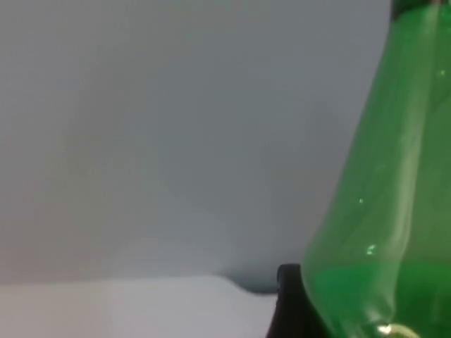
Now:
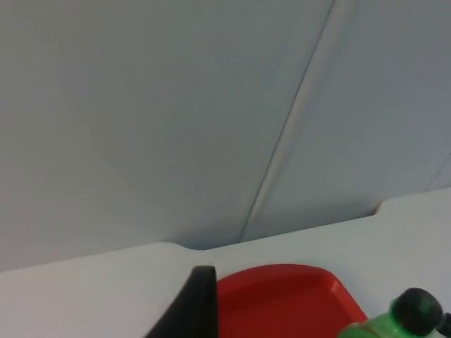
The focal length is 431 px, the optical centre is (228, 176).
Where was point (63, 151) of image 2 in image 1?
[94, 180]
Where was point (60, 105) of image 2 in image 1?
[89, 128]
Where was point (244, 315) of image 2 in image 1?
out of view
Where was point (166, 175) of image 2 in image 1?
[223, 216]
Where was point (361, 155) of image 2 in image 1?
out of view
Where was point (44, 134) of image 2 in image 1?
[69, 159]
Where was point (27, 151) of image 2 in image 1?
[49, 176]
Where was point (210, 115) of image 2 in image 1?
[288, 154]
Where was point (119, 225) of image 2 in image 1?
[162, 261]
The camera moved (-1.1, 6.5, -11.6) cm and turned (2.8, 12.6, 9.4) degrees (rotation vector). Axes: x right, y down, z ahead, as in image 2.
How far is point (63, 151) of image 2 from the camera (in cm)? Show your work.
In image 1: (94, 180)
Lens distortion: small
With the camera's turn undone = (94, 180) rotated by (-2.8, -12.6, -9.4) degrees = (-15, 235)
Disparity in y = 235 − 151 = 84 px
Pixels from centre = 235 − 176 = 59 px
Depth = (focal length × move down − pixels from centre × move ahead) / disparity = (431 × 6.5 − 59 × (-11.6)) / 84 = (2801.5 − (-684.4)) / 84 = 3485.9 / 84 = 41.5 cm
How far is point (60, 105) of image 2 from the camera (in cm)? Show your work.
In image 1: (89, 128)
Lens distortion: small
With the camera's turn undone = (89, 128) rotated by (-2.8, -12.6, -9.4) degrees = (-30, 179)
Disparity in x = -30 − 60 = -90 px
Pixels from centre = -30 − 228 = -258 px
Depth = (focal length × move right − pixels from centre × move ahead) / disparity = (431 × (-1.1) − (-258) × (-11.6)) / (-90) = (-474.1 − 2992.8) / (-90) = -3466.9 / (-90) = 38.5 cm
